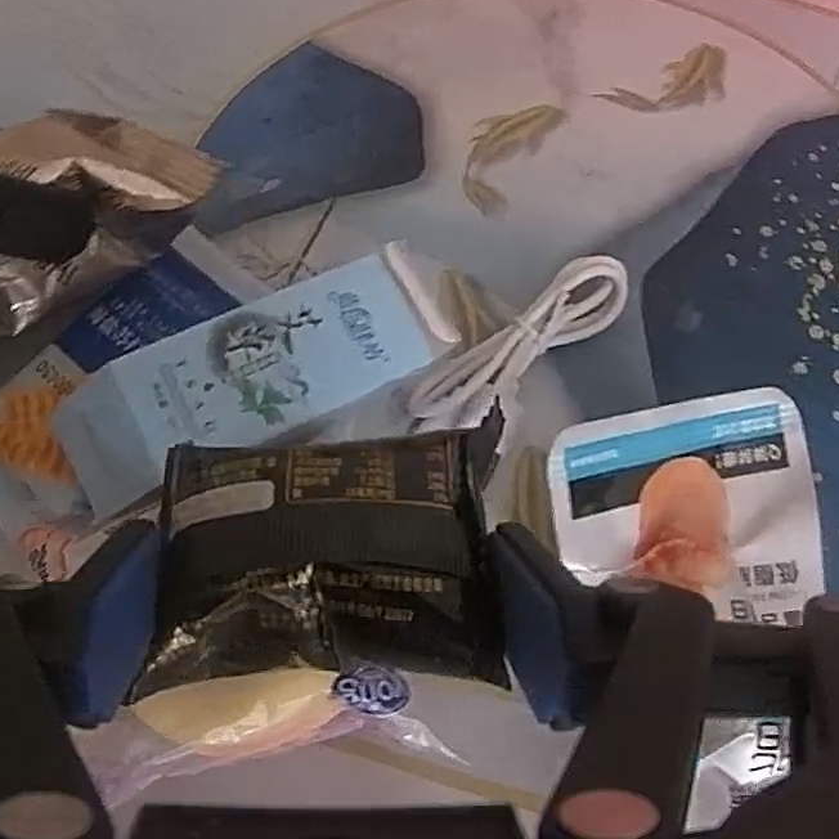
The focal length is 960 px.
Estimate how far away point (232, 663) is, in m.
0.133
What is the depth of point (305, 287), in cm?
22.2
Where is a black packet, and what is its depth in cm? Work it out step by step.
Location: (332, 556)
Edge pixels: (311, 445), (318, 669)
Span in pixels = √((318 − 311)² + (669 − 445)²) = 224 px
Real span ≈ 3.4 cm
Distance from the camera = focal length × real span / span in pixels = 960 × 3.4 / 224 = 14.6 cm
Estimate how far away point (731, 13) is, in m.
0.317
